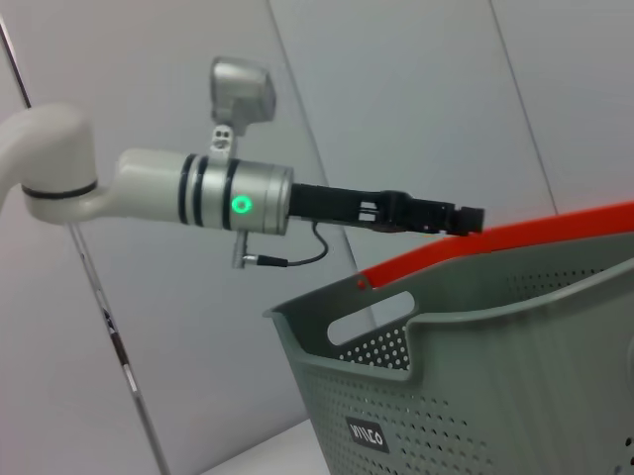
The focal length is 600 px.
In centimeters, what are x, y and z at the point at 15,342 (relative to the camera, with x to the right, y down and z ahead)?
(-37.7, 12.7, 74.3)

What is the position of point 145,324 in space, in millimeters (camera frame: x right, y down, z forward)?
(-236, 113, 803)

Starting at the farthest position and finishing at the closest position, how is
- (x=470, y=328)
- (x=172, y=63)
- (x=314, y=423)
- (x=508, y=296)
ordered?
(x=172, y=63)
(x=508, y=296)
(x=314, y=423)
(x=470, y=328)

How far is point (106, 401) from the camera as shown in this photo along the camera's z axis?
77.8 centimetres

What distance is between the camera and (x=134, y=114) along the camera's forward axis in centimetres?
81.8

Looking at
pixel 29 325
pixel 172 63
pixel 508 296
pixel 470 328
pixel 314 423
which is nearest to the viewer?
pixel 470 328

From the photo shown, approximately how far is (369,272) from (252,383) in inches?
11.76

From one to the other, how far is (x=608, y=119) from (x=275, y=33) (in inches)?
21.55

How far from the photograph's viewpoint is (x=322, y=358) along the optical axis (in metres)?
0.476

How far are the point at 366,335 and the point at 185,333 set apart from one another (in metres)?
0.296

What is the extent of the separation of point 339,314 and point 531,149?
0.253 metres

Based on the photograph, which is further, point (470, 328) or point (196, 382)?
point (196, 382)

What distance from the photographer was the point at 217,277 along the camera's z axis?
84.4 cm

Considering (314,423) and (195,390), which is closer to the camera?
(314,423)

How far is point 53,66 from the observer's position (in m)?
0.783

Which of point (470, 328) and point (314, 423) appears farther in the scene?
point (314, 423)

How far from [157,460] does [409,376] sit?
1.819 ft

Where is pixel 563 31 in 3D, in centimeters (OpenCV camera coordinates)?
(20.7, -18.0, 52.3)

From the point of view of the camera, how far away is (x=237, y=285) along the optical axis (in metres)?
0.854

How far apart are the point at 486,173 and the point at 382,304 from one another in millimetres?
342

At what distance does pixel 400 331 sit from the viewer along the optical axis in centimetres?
65.7

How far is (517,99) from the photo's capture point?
58.6 cm

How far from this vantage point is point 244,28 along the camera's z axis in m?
0.885
